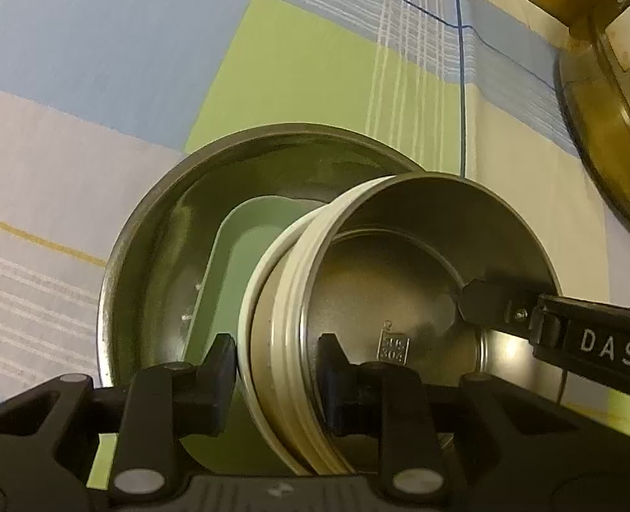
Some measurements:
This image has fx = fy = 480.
The distance between the camera and the checked cloth near (48, 37) comes out to 9 inches.
The distance between the camera and point (255, 147) comes out to 9 inches.
The distance between the camera and the large steel bowl near (163, 234) comes out to 8 inches.
